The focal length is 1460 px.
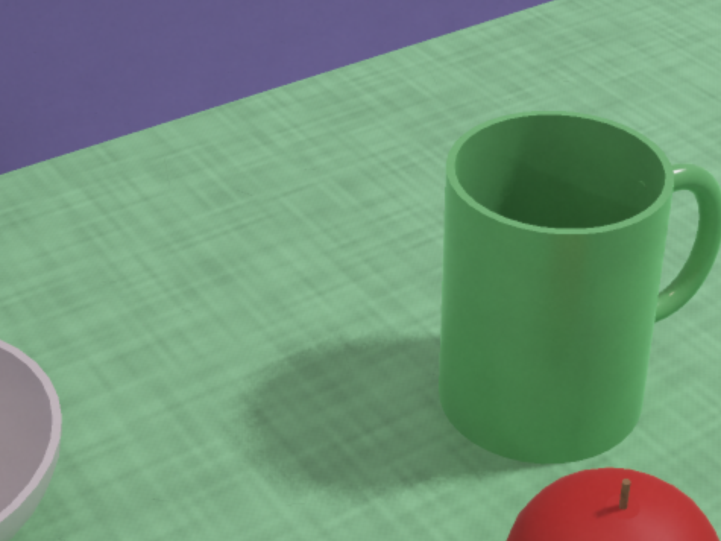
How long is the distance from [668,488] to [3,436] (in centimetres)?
23.9

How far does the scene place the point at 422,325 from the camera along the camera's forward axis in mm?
599

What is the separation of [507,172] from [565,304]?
0.244 ft

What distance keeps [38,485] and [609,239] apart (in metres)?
0.201

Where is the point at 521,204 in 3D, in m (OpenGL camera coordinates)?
(0.061, 0.025, -0.556)

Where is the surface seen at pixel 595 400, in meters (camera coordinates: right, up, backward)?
(0.084, -0.046, -0.519)

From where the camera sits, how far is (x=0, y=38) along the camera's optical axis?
2194 millimetres

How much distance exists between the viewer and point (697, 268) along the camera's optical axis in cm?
56.0

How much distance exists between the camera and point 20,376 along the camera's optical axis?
0.530m

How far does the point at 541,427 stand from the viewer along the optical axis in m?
0.524

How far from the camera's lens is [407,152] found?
0.705m

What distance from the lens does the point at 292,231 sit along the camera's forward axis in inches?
25.71

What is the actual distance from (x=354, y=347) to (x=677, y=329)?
133 millimetres

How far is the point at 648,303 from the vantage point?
51.0 cm

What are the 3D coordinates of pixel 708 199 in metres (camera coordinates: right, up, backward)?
(0.129, 0.026, -0.539)

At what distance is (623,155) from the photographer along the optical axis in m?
0.530

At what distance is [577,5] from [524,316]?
14.97 inches
